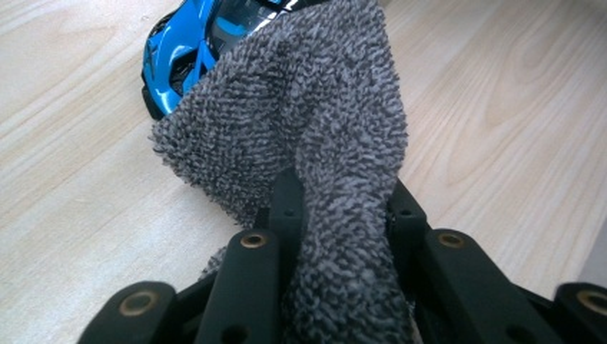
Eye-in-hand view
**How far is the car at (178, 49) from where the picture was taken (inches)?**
5 inches

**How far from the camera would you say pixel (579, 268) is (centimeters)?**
15 centimeters

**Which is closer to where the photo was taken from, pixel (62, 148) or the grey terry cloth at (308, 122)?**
the grey terry cloth at (308, 122)

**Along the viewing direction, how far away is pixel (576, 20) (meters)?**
0.20 meters

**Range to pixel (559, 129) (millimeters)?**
169 millimeters

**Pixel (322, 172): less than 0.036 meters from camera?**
no

